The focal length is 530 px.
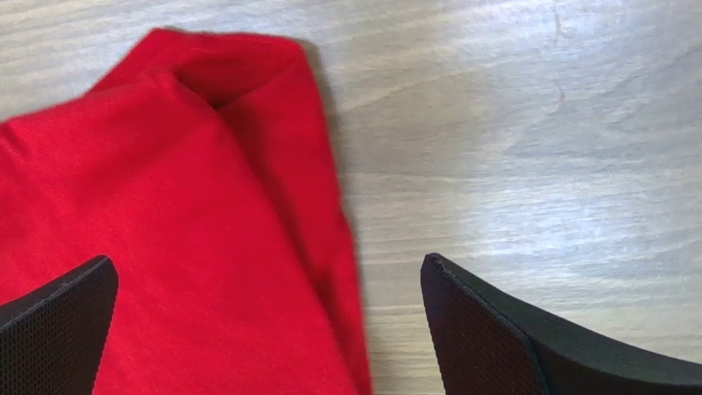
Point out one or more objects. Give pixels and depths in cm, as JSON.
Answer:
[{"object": "red t-shirt", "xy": [131, 268], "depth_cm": 24.8}]

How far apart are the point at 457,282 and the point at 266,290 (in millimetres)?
136

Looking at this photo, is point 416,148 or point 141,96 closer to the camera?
point 141,96

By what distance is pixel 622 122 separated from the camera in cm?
23.0

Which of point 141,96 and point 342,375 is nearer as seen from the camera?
point 141,96

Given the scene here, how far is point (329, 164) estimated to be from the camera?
0.239 meters

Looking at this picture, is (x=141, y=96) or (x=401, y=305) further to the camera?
(x=401, y=305)

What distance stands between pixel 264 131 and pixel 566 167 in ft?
0.427

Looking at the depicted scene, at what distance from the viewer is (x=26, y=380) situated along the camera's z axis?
3.60 inches

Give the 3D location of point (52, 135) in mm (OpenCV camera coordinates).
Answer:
(-134, -28, 222)

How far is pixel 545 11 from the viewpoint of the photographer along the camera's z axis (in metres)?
0.220

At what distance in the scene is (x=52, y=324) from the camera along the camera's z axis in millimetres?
103

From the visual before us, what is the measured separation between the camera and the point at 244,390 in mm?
254

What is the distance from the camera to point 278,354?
0.249 metres

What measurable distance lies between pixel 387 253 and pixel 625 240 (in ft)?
0.336

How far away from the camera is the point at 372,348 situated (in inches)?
10.90

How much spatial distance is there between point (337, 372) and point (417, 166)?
0.337 ft

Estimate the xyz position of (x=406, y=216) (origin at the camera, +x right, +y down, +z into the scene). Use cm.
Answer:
(2.5, 0.9, 25.3)
